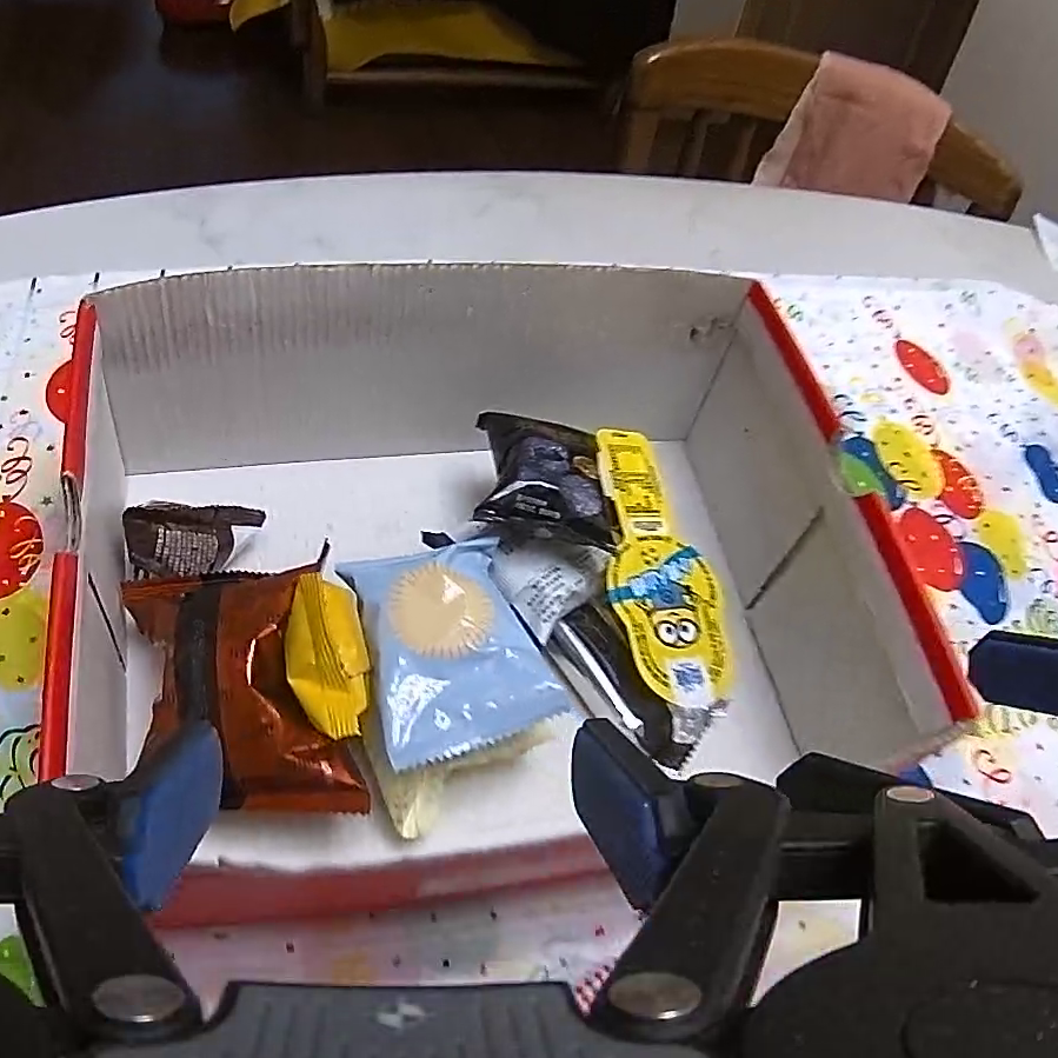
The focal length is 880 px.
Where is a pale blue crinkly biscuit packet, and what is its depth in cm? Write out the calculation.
Pixel: (463, 680)
Opposite edges: (373, 667), (525, 629)
Size in the image = √((525 - 373)² + (667 - 629)²) = 157 px
Real size ≈ 5.5 cm
Distance = focal length × real size / size in the image = 880 × 5.5 / 157 = 30.8 cm
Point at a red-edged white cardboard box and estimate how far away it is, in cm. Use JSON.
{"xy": [319, 393], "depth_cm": 37.6}
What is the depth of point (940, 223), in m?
0.620
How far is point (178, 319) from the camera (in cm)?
33.3
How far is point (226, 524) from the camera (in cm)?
35.5
